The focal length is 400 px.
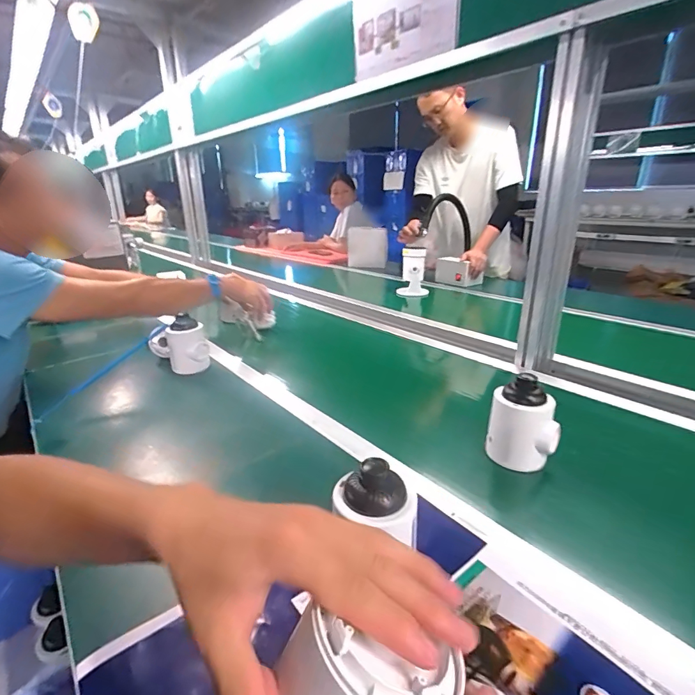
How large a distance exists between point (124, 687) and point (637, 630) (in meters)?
0.41

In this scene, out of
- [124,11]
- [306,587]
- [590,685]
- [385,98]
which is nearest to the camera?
[306,587]

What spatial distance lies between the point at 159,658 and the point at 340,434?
34.1cm

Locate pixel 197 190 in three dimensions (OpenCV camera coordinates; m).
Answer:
(-0.838, -0.881, 2.240)

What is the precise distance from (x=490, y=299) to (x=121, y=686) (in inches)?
56.40

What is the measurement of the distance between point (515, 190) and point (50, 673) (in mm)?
1738

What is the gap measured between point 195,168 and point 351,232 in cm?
89.8

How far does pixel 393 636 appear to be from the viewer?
17.0cm

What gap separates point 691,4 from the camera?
433 millimetres

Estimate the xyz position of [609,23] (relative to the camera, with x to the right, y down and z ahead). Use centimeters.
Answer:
(31.9, -39.5, 48.8)

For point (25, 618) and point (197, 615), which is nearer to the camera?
point (197, 615)

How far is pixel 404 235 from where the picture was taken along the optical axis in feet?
4.96

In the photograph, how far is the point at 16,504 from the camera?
276mm

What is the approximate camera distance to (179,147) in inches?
80.78

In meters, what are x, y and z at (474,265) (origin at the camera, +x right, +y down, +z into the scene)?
(0.485, -0.313, 1.524)

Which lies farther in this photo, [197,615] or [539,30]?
[539,30]

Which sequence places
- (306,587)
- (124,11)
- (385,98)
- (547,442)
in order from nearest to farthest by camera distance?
(306,587) < (547,442) < (385,98) < (124,11)

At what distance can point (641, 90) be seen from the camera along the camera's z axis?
6.361 feet

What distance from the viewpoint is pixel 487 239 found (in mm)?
1629

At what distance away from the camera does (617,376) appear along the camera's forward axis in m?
0.78

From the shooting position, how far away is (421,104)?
4.711ft

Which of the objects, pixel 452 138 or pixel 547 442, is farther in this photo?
pixel 452 138

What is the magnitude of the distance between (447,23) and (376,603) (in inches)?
33.00
